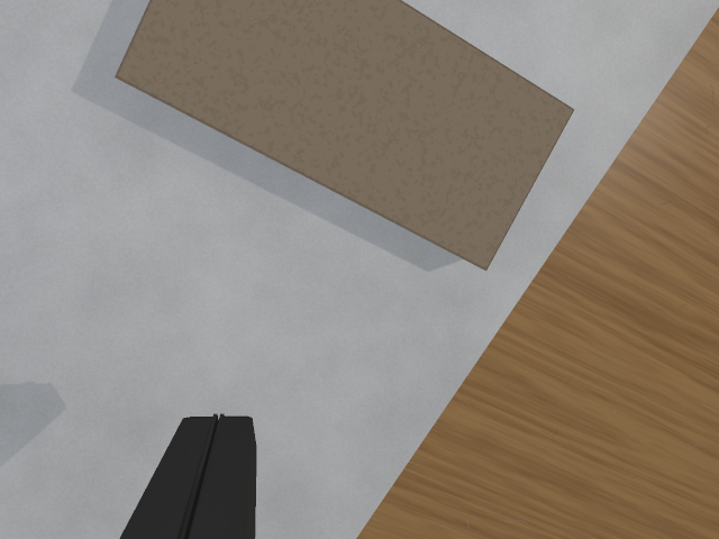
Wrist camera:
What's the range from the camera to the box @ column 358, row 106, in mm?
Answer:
168 millimeters
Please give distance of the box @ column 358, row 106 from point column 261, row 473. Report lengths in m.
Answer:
0.132 meters
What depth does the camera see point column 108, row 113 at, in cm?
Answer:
17.8 centimeters
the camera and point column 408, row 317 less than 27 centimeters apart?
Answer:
yes
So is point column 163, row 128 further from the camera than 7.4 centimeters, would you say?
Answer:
yes
